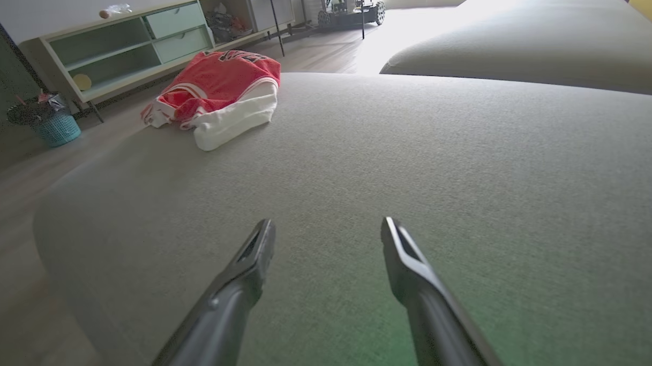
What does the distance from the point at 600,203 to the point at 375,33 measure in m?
2.777

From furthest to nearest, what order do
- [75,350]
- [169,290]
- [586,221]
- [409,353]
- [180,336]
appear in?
[75,350], [169,290], [586,221], [409,353], [180,336]

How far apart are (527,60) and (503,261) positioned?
0.508 meters

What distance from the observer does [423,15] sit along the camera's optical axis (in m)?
2.930

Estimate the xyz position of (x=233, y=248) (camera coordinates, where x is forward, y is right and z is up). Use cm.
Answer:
(19.1, -6.9, -4.8)

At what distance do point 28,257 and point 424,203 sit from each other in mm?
1184

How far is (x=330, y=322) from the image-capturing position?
0.140 metres

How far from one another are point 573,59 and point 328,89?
1.420ft

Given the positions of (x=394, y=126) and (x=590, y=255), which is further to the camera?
(x=394, y=126)

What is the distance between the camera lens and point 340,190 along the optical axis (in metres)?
0.209

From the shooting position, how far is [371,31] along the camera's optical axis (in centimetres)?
263.8

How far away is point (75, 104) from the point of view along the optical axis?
5.540ft

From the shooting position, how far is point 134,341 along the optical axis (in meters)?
0.171

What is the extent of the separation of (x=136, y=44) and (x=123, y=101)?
478 mm

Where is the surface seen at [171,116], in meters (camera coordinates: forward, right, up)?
(0.372, -0.216, 0.092)

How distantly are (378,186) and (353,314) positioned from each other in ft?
0.324

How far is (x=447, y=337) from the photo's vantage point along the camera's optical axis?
59 millimetres

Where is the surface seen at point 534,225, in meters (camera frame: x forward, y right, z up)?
(0.155, 0.125, -0.025)

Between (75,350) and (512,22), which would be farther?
(512,22)

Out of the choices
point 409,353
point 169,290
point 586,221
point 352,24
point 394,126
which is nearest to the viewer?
point 409,353

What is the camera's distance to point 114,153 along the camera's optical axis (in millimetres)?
368

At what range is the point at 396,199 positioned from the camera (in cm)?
19.1

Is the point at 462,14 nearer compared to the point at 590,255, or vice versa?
the point at 590,255
